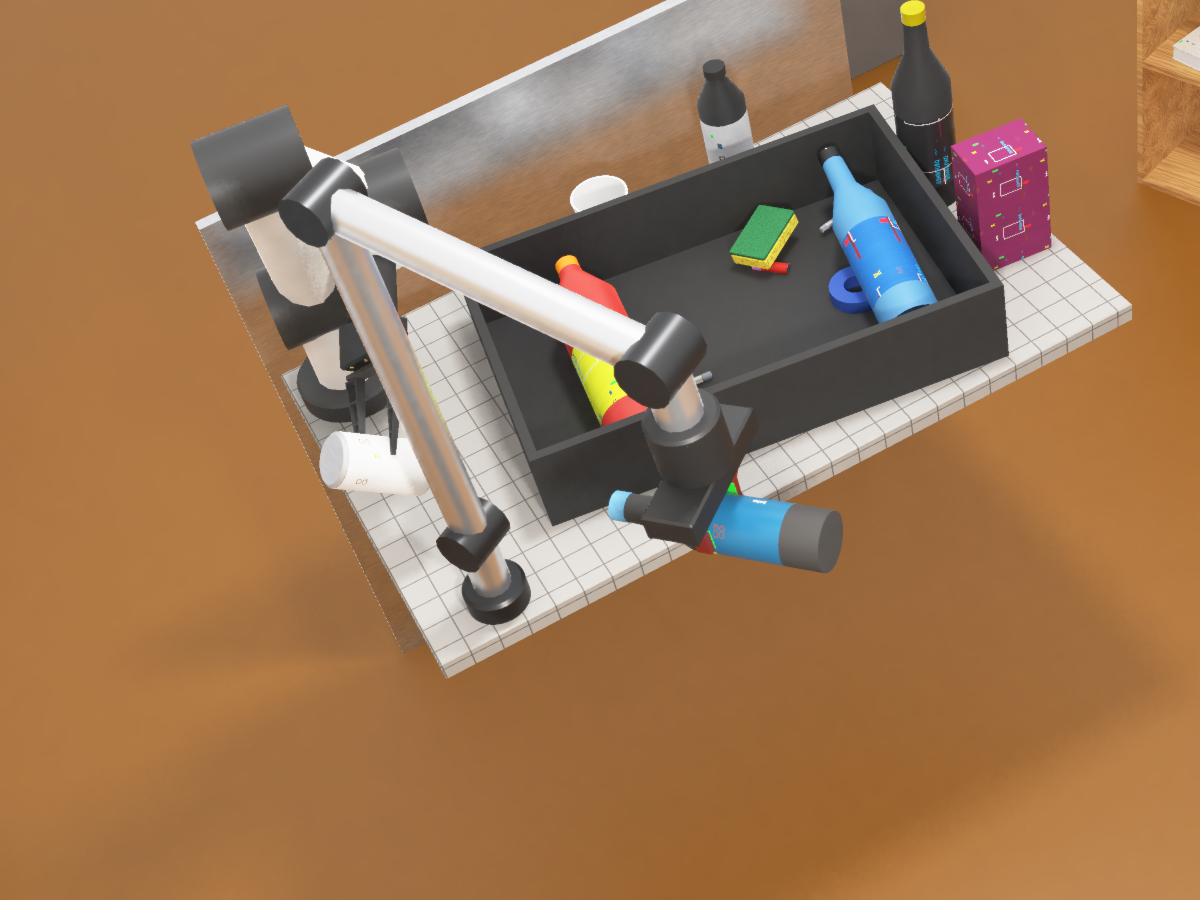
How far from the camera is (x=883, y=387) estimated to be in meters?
2.307

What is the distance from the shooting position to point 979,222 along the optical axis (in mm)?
2371

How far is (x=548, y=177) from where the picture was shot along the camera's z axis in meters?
2.736

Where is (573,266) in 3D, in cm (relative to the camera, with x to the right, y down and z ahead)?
(-3.4, -23.8, 246.3)

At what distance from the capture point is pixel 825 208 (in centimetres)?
258.2

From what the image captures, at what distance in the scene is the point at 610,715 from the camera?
3.055m

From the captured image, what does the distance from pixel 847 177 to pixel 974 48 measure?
1685mm

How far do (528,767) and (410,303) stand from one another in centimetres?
78.0

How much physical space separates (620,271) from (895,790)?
0.906 meters

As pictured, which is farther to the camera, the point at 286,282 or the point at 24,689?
the point at 24,689

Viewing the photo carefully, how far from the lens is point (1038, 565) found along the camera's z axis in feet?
10.093

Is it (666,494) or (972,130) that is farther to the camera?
(972,130)

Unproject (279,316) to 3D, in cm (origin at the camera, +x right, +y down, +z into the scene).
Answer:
(-40.0, -16.7, 236.8)

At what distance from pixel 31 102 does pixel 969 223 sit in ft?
9.692

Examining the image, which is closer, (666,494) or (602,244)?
(666,494)

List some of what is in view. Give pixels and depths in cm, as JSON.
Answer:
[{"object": "box", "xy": [1003, 193], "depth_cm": 235.1}, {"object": "bottle", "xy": [874, 244], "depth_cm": 237.4}]

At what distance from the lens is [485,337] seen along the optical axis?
2.376 metres

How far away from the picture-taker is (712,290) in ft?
8.266
